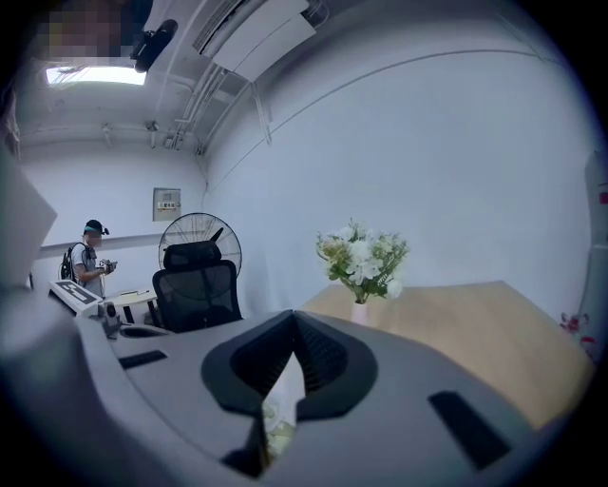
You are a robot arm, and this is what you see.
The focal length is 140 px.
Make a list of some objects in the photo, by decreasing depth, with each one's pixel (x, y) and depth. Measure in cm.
- large black fan: [191, 227]; 105.3 cm
- black mesh office chair: [196, 288]; 74.9 cm
- pink vase: [359, 312]; 34.5 cm
- white flower bouquet: [369, 263]; 27.8 cm

